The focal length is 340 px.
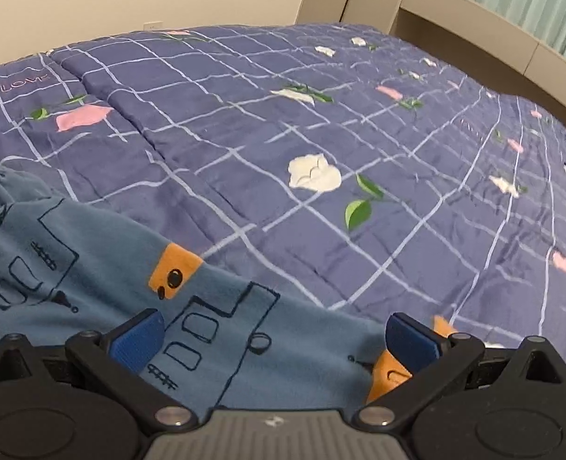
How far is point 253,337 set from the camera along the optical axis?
0.466 feet

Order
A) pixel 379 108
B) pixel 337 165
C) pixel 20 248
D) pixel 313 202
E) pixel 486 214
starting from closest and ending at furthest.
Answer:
1. pixel 20 248
2. pixel 313 202
3. pixel 337 165
4. pixel 486 214
5. pixel 379 108

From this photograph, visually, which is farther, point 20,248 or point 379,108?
point 379,108

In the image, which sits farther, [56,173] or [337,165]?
[337,165]

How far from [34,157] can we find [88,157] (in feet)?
0.130

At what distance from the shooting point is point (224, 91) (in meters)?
0.331

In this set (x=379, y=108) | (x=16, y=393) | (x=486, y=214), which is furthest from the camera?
(x=379, y=108)

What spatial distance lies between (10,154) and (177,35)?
34.9 centimetres

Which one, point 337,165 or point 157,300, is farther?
point 337,165

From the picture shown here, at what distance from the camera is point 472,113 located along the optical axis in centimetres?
58.8

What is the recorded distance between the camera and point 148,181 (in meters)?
0.210

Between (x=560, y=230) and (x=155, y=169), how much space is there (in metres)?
0.432

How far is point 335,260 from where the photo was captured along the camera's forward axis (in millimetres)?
205

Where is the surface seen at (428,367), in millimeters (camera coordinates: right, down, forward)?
(34, 32, 72)

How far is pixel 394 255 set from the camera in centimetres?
22.2

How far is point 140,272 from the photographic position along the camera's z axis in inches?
5.57

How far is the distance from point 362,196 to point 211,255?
0.411 feet

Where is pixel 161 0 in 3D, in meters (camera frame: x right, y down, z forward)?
(-0.470, -0.901, 1.078)

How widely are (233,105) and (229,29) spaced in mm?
319

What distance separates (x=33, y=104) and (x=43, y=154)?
10.4 centimetres

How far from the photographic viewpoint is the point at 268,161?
252 millimetres

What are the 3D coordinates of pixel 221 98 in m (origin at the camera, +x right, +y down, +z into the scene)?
(-0.060, -0.129, 0.318)

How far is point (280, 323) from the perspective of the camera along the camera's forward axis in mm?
147
